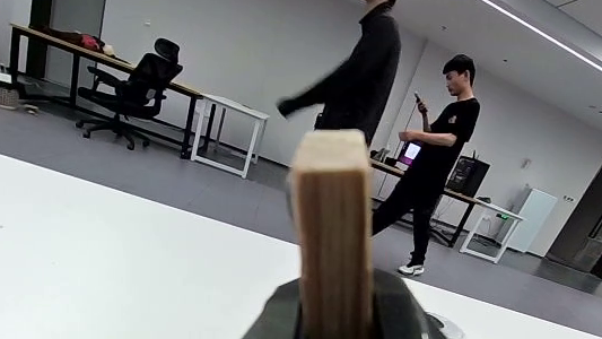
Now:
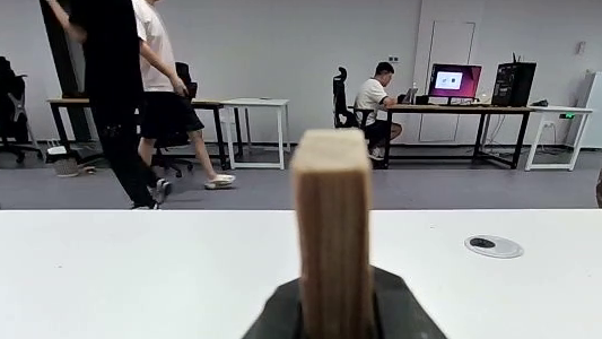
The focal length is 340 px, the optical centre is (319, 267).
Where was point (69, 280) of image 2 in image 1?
[8, 262]
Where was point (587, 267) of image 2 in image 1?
out of view
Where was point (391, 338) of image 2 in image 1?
on the gripper
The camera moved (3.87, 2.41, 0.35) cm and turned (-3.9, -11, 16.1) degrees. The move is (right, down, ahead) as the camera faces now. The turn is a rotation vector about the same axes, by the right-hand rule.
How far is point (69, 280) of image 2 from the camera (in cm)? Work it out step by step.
Same point in image 1: (8, 262)
Lens distortion: small
Without the rotation = (8, 262) rotated by (3.9, 11, -16.1) degrees = (117, 308)
Disparity in x = 117 - 69 = 48 px
Pixels from centre = 117 - 319 = -202 px
Depth = (focal length * move right - pixels from centre * move ahead) / disparity = (340 * 3.87 - (-202) * 0.35) / 48 = (1315.8 - (-70.7)) / 48 = 1386.5 / 48 = 28.9 cm
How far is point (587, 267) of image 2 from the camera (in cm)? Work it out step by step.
Same point in image 1: out of view, so can't triangulate
Depth: about 33.3 cm
